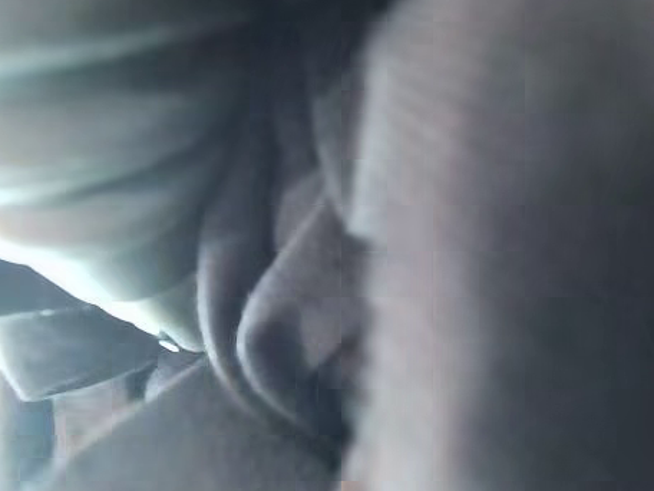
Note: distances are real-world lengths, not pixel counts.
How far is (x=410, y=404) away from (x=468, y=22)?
4.1cm

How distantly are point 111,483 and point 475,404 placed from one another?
6.2 cm

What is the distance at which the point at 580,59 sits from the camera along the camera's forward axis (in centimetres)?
4.2

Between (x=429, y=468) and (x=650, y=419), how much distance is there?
0.019m

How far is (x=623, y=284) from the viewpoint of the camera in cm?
3.7

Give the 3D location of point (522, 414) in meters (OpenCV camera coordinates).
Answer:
(0.018, 0.015, 0.037)

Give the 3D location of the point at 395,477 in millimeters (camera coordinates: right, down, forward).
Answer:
(7, 25, 44)

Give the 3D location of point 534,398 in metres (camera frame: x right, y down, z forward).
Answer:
(0.019, 0.014, 0.037)

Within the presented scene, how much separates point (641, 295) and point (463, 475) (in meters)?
0.022

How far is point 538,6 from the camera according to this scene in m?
0.044

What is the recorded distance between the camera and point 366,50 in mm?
64

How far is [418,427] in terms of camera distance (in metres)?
0.043

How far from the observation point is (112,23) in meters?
0.073

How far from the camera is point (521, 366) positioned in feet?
0.127

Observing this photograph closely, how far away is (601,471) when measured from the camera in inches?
1.33

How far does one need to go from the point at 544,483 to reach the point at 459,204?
1.06 inches

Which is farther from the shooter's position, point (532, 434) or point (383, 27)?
point (383, 27)

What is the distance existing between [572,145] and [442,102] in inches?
0.56

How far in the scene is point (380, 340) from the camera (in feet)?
0.165
